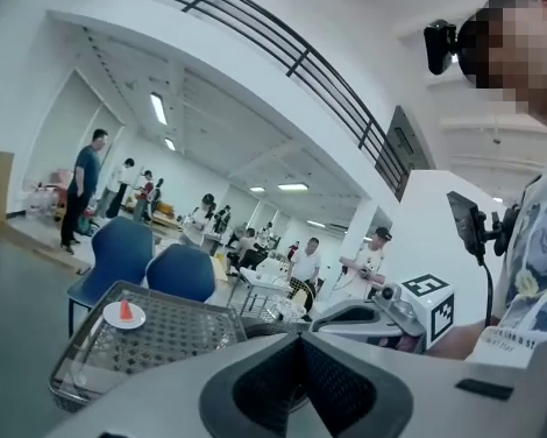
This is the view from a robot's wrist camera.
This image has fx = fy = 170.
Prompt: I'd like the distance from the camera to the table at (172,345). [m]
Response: 0.49

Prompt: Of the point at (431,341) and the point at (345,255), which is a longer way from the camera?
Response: point at (345,255)

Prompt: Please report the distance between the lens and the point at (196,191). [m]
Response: 5.92

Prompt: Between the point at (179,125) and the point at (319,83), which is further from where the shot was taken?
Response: point at (179,125)

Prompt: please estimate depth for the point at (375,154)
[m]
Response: 2.88

